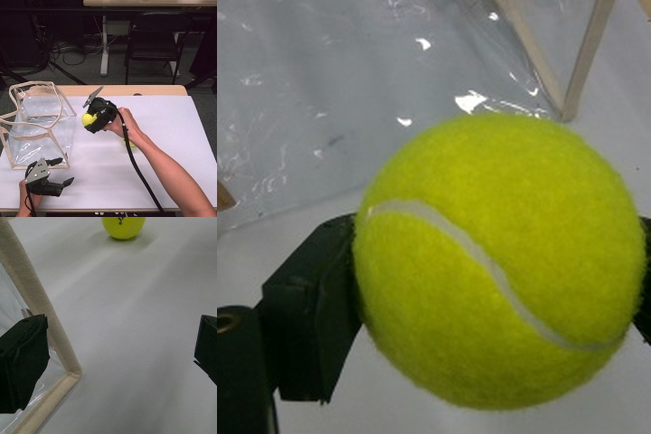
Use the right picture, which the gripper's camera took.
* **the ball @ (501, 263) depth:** 64 mm.
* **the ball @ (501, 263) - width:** 57 mm.
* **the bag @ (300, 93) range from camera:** 260 mm.
